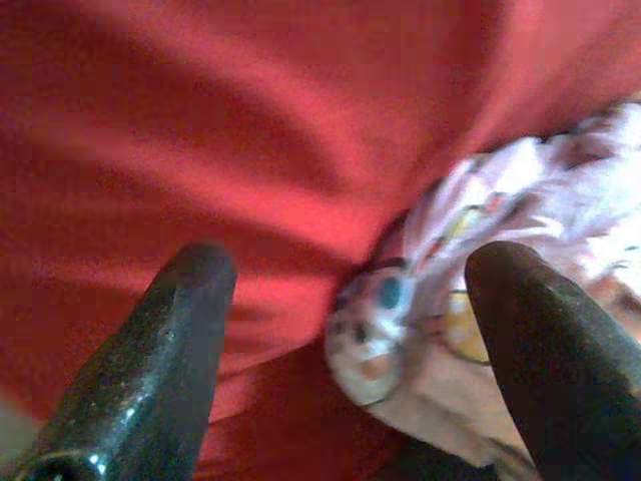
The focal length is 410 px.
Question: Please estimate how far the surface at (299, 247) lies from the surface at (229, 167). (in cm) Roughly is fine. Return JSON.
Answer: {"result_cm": 8}

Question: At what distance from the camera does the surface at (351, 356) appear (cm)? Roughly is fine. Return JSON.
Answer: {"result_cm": 33}

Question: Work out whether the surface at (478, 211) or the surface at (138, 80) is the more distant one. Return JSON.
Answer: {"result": "surface at (478, 211)"}

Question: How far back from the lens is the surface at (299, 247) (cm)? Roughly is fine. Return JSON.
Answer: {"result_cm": 20}

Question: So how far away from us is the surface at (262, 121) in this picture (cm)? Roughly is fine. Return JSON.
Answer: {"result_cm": 12}

